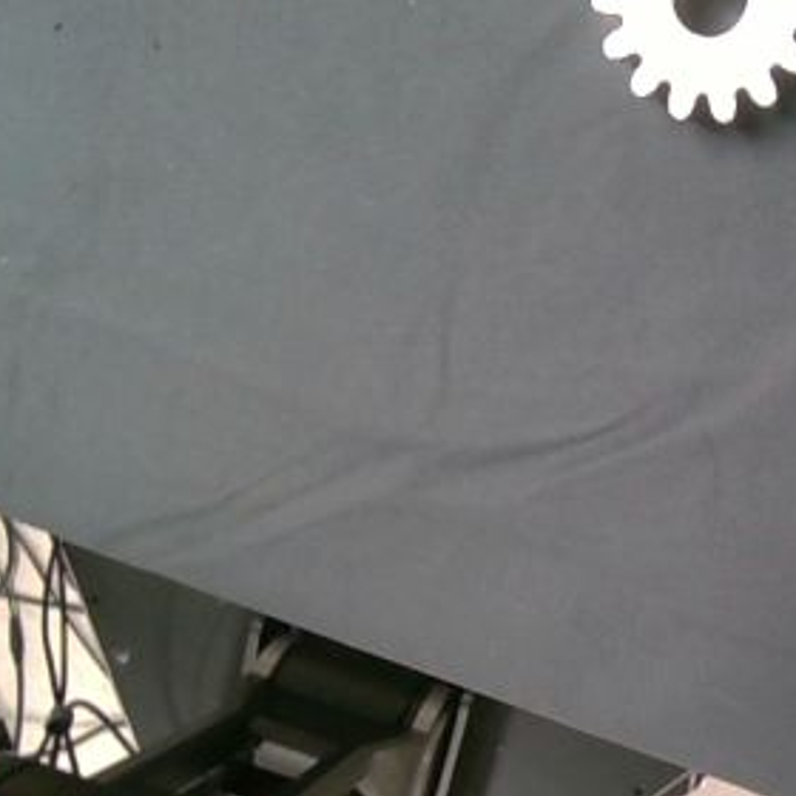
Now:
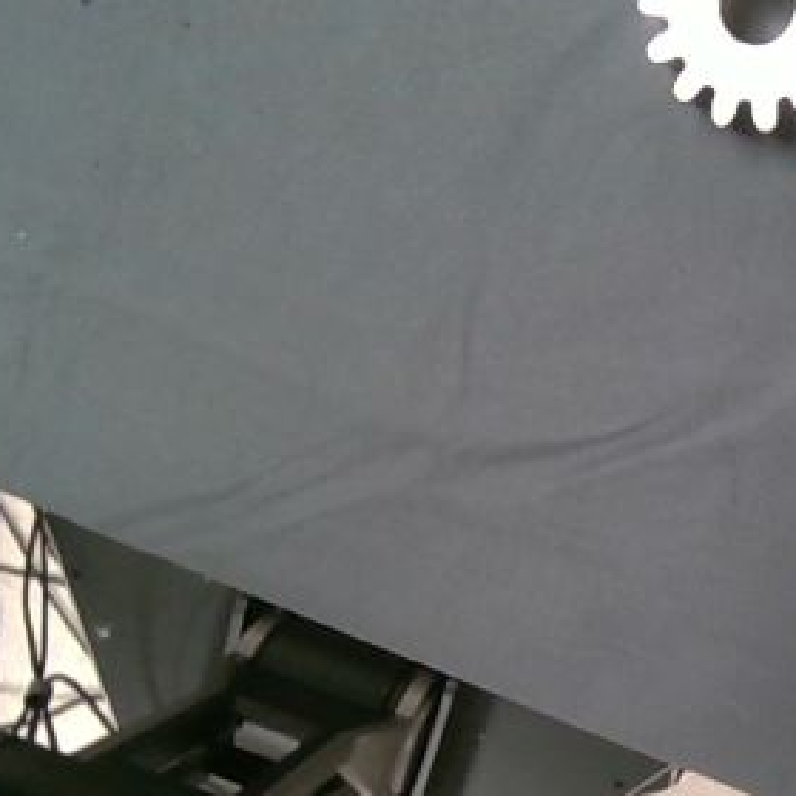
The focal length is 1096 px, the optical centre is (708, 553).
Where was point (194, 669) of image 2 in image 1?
[212, 691]
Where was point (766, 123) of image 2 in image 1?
[724, 115]
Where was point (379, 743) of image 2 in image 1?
[397, 758]
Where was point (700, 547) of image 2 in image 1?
[684, 541]
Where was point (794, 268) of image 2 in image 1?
[764, 259]
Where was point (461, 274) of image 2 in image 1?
[436, 279]
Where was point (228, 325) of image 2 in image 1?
[210, 340]
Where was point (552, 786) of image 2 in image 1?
[572, 795]
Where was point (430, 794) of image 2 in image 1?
out of view
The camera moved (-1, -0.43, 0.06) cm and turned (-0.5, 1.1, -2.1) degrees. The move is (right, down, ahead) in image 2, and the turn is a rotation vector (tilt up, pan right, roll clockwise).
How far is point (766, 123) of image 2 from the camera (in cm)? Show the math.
In image 1: (724, 115)
Lens distortion: small
With the camera's turn undone = (724, 115) rotated by (0.5, -1.1, 2.1) degrees = (719, 104)
Shift in x = 719 - 766 = -47 px
Pixels from centre = 719 - 708 = 11 px
Depth = (focal length * move right - pixels from centre * move ahead) / shift = (1096 * (-1) - 11 * 0.06) / (-47) = (-1096 - 0.66) / (-47) = -1096.66 / (-47) = 23.3 cm
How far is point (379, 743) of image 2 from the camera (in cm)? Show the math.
In image 1: (397, 758)
Lens distortion: small
With the camera's turn undone = (397, 758) rotated by (0.5, -1.1, 2.1) degrees = (367, 737)
Shift in x = 367 - 379 = -12 px
Pixels from centre = 367 - 708 = -341 px
Depth = (focal length * move right - pixels from centre * move ahead) / shift = (1096 * (-1) - (-341) * 0.06) / (-12) = (-1096 - (-20.46)) / (-12) = -1075.54 / (-12) = 89.6 cm
